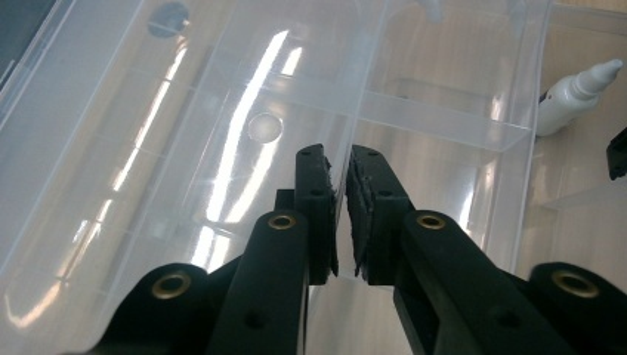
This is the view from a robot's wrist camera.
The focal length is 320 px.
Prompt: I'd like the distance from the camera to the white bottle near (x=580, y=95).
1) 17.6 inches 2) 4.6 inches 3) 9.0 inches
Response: 3)

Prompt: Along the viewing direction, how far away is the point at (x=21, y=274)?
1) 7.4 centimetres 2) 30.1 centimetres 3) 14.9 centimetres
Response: 2)

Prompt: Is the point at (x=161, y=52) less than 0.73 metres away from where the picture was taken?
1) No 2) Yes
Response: 2)

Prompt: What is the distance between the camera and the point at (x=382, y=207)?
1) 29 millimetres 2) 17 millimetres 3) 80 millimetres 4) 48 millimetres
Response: 3)

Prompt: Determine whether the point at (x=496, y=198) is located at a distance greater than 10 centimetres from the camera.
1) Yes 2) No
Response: 1)

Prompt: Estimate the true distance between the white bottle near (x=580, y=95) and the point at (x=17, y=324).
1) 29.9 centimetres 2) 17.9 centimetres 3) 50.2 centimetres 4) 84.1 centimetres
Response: 3)

